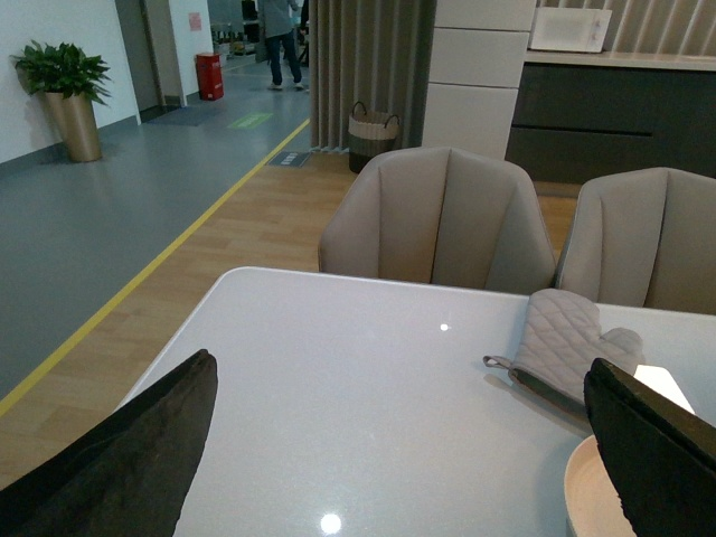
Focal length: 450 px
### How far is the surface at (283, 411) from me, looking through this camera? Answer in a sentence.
The distance between the lens and the surface at (283, 411) is 54.4 cm.

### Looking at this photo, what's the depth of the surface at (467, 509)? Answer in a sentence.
Judging by eye, the surface at (467, 509) is 44.2 cm from the camera.

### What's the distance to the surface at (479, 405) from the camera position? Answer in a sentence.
The picture puts the surface at (479, 405) at a depth of 55.9 cm.

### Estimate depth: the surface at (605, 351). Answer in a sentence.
The estimated depth of the surface at (605, 351) from the camera is 60.3 cm.

